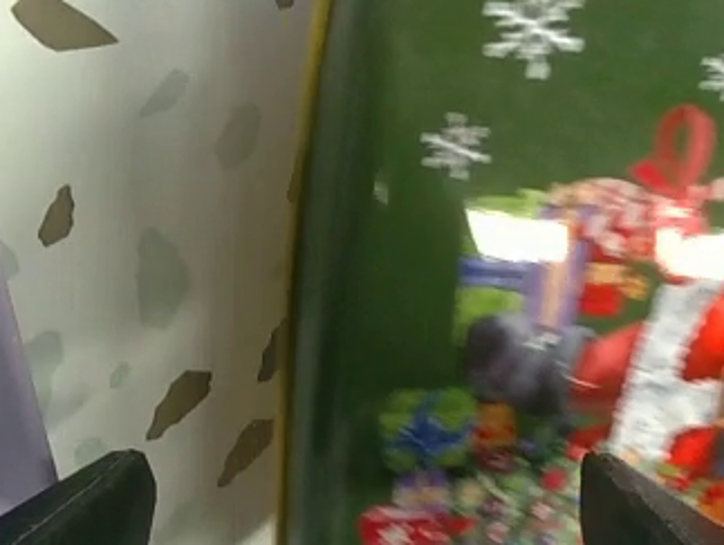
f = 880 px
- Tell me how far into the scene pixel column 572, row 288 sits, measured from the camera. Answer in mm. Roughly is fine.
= 145
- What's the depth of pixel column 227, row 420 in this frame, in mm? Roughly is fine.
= 201
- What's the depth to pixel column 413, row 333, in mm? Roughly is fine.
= 141
